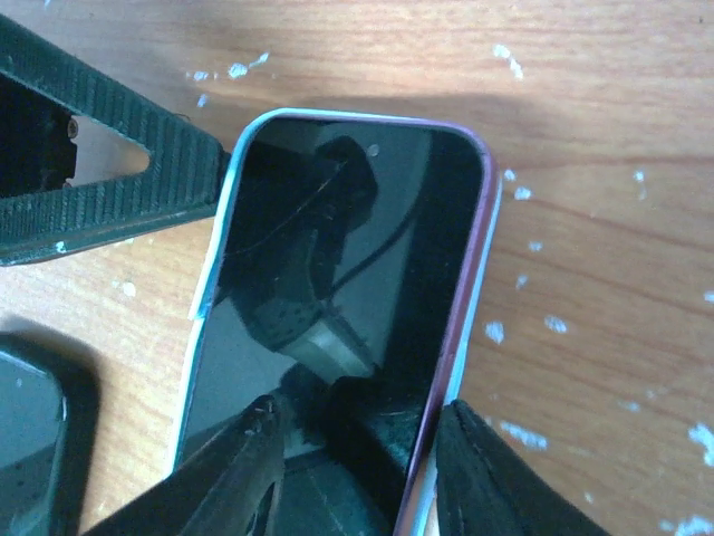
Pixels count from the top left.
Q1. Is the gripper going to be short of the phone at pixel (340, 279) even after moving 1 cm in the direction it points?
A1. yes

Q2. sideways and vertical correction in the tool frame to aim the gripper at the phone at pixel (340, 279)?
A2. left by 0.6 cm; up by 2.0 cm

